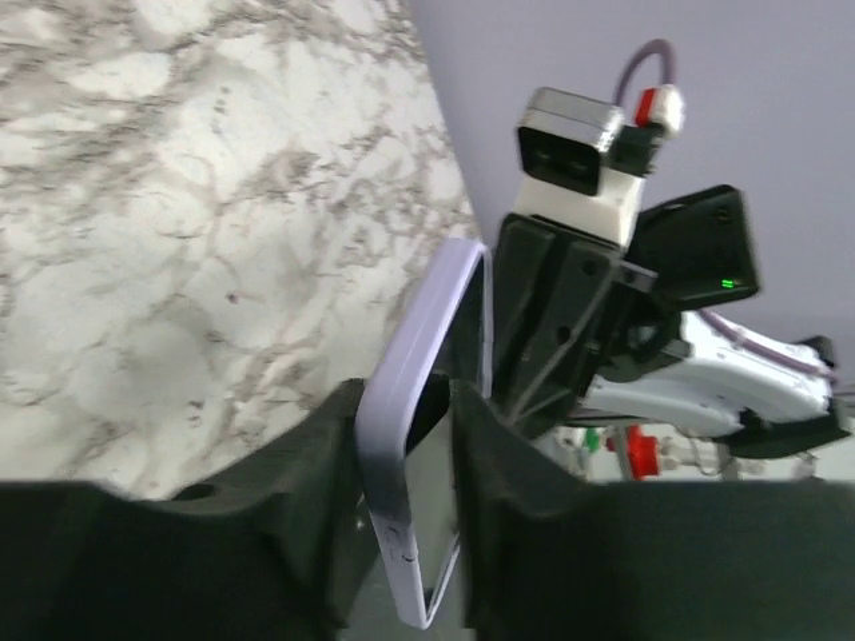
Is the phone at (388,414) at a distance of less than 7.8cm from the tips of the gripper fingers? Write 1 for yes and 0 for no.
1
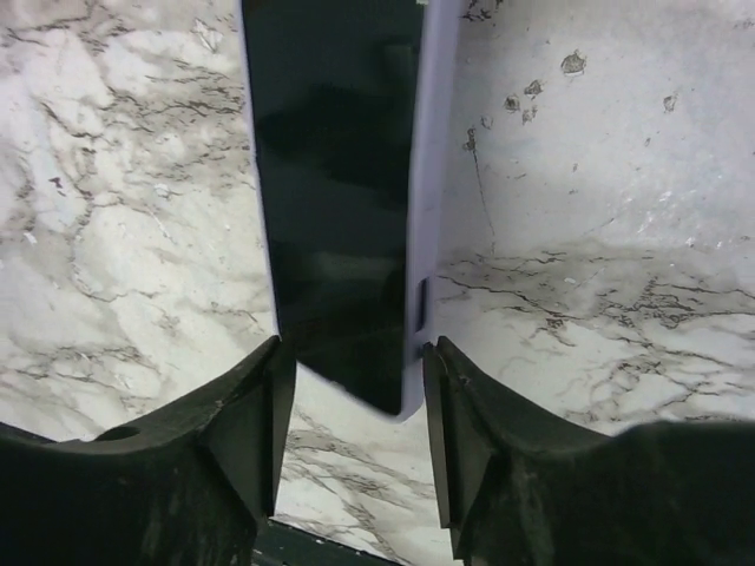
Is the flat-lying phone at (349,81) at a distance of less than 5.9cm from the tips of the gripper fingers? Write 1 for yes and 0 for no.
0
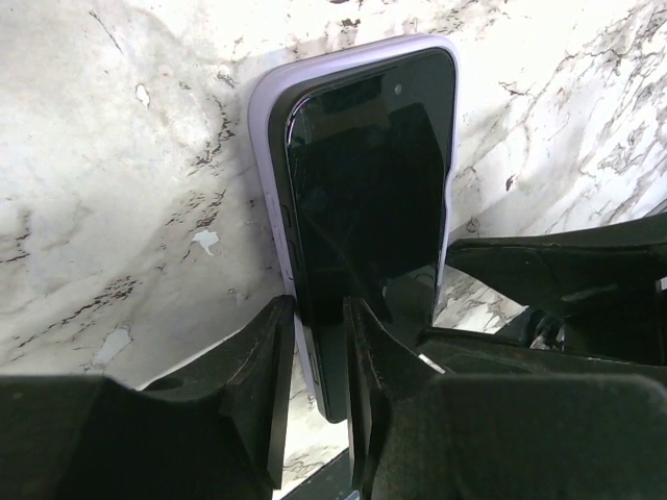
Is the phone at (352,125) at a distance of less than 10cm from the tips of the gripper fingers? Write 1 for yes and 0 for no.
1
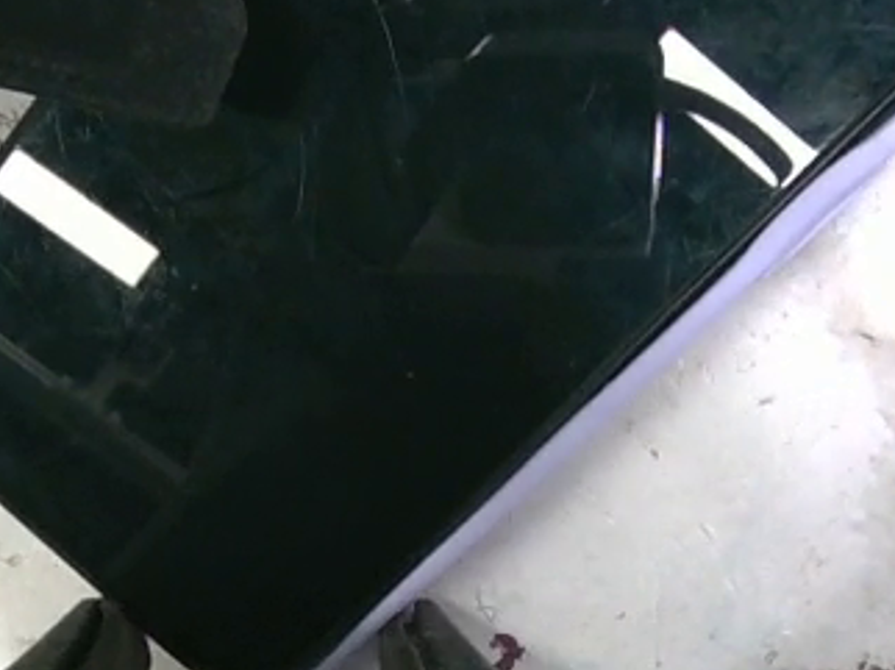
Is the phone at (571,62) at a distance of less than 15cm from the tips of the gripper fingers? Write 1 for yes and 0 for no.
1
